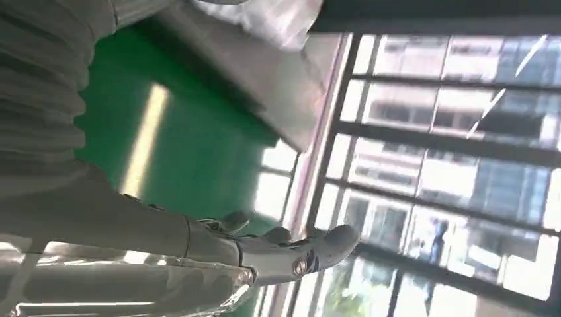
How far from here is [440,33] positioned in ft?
1.33

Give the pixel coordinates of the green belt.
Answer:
[192,144]

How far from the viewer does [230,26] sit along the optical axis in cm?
36.4

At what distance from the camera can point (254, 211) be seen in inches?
25.90
